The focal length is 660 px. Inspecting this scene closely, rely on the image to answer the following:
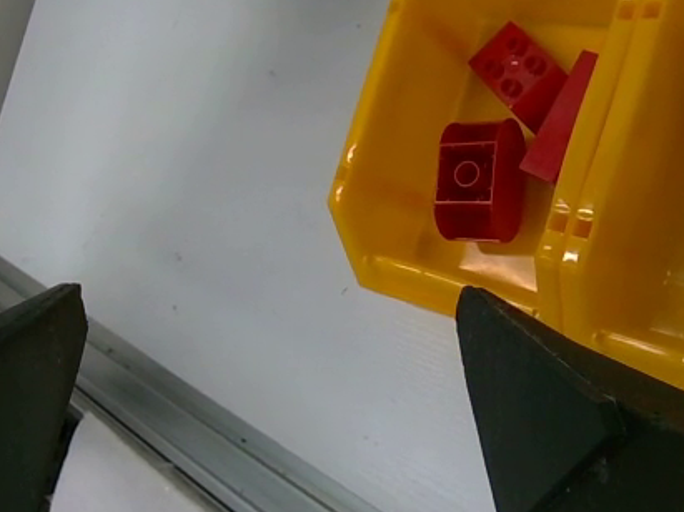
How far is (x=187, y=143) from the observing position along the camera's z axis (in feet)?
1.72

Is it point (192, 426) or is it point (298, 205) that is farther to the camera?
point (192, 426)

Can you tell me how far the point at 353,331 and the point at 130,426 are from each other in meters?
0.24

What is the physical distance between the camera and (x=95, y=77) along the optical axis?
24.55 inches

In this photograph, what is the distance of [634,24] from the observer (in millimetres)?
254

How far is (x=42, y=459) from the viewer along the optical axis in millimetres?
123

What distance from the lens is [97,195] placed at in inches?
23.26

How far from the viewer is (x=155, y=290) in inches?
20.56

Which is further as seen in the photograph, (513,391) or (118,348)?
(118,348)

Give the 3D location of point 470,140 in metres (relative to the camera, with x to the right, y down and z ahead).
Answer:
(0.064, -0.059, 0.333)

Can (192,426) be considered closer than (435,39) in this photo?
No

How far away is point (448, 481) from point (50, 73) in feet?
1.93

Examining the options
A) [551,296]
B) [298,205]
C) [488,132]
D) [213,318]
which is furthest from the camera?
[213,318]

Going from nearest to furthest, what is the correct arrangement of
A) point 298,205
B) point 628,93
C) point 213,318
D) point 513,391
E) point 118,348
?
point 513,391
point 628,93
point 298,205
point 213,318
point 118,348

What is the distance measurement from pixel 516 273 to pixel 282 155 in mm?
192

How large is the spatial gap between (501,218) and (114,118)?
41.2cm

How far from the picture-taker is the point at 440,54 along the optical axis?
1.153ft

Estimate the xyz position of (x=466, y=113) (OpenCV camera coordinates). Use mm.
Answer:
(71, -82, 376)

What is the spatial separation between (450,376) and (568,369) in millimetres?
273

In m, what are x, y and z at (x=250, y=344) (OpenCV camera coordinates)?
(-0.064, 0.061, 0.454)

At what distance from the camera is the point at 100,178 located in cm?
59.1

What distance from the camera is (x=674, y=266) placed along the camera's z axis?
0.30 metres

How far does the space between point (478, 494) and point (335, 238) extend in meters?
0.17
